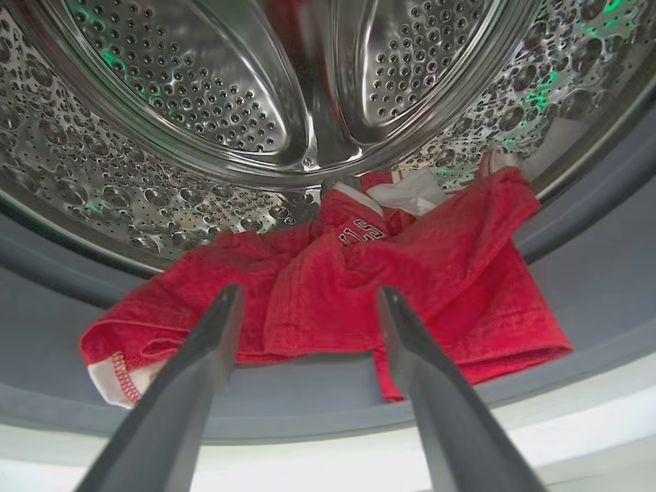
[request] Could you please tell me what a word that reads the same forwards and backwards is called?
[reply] A palindrome
[request] Depth comparison between the clothes at pixel [357, 288] and point [122, 309]: which is farther?
[reply] clothes at pixel [357, 288]
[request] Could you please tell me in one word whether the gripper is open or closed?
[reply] Open
[request] What distance separates point [261, 322] from the camera? Answer in m. Round it. Just the number.
[reply] 0.17
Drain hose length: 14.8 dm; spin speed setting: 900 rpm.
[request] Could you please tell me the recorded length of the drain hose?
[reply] The drain hose is recorded as 14.8 dm long.
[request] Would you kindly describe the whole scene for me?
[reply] The view looks into the shiny, perforated metal drum of what appears to be a washing machine. Red fabric with some white parts is draped over the grey rim at the front. Two grey gripper fingers reach in from the bottom of the view.
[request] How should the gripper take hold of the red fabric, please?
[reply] Pinch a raised fold gently
